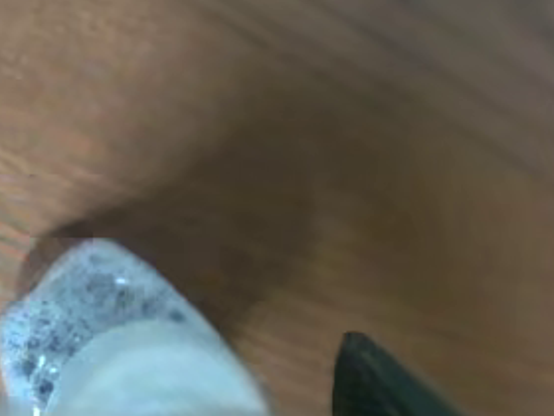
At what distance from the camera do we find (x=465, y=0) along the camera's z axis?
0.290 meters

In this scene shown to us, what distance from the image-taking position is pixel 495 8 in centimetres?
29.4

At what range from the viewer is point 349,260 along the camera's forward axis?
0.874 ft

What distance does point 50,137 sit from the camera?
227 millimetres

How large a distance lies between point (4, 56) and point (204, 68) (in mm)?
77

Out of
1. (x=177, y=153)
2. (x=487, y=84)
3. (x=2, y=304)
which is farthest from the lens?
(x=487, y=84)

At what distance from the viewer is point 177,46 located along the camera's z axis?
0.245 m

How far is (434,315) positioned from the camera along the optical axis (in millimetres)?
278

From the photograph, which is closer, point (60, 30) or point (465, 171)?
point (60, 30)

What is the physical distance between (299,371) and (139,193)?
0.300 feet

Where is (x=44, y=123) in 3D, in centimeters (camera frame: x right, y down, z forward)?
(-8.6, -3.1, 22.6)

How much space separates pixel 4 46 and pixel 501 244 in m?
0.216

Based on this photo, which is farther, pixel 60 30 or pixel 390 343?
pixel 390 343

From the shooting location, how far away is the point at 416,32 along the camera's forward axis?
0.281 m

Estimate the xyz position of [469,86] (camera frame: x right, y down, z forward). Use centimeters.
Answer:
(8.0, -5.2, 28.8)

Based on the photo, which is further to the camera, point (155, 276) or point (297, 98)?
point (297, 98)

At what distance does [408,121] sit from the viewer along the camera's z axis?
0.911ft

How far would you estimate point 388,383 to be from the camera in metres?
0.083

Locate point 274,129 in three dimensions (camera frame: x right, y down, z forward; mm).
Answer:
(-2, -31, 257)

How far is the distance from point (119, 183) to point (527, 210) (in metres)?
0.172

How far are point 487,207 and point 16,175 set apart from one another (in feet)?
0.629

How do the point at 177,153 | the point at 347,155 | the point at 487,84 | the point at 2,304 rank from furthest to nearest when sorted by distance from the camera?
the point at 487,84 → the point at 347,155 → the point at 177,153 → the point at 2,304

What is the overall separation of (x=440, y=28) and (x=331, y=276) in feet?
0.378
